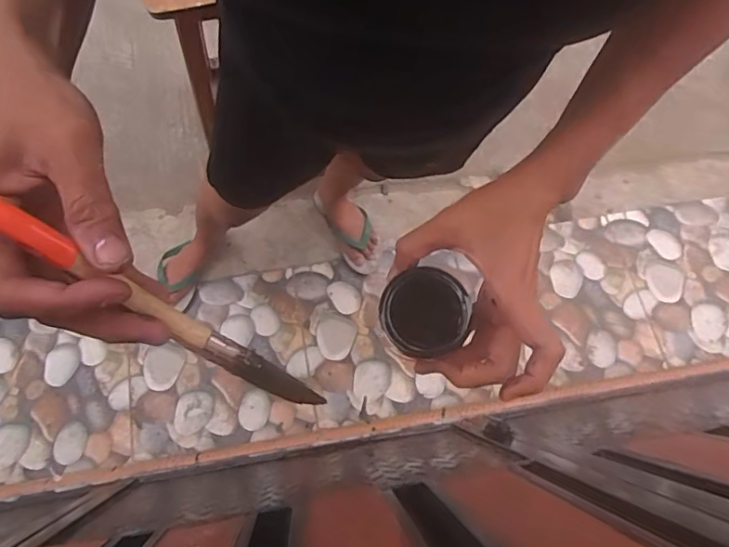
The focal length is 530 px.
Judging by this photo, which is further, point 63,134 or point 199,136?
point 199,136

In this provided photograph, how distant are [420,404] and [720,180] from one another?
1.012 metres

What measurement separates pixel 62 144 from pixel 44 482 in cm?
116.3

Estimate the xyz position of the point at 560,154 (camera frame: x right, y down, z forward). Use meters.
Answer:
(0.124, -0.077, 0.346)

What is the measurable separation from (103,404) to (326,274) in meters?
0.589

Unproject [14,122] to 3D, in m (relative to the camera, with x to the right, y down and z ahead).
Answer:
(-0.141, -0.061, 0.200)

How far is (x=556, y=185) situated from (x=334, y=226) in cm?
97.6

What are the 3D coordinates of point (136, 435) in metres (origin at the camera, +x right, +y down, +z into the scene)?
(-0.504, 0.353, 1.141)

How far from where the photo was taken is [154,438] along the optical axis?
1.140 metres

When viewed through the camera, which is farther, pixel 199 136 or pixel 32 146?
pixel 199 136

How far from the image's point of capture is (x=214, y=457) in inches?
44.10

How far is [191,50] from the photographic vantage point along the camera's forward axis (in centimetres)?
76.9

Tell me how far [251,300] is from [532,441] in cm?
73.6

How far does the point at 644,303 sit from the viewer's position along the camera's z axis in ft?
4.347

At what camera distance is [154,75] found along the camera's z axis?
124.9 centimetres

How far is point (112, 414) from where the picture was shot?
1156 mm

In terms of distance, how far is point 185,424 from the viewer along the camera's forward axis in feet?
3.783

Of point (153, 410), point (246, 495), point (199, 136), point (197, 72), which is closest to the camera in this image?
point (197, 72)

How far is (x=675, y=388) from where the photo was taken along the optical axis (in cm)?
125.9

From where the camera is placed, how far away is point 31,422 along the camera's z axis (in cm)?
113.2

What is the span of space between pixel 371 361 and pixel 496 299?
3.054 ft

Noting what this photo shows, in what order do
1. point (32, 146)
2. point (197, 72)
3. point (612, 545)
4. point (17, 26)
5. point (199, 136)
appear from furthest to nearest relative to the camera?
point (199, 136) > point (197, 72) > point (612, 545) > point (17, 26) > point (32, 146)

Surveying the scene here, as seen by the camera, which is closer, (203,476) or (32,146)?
(32,146)
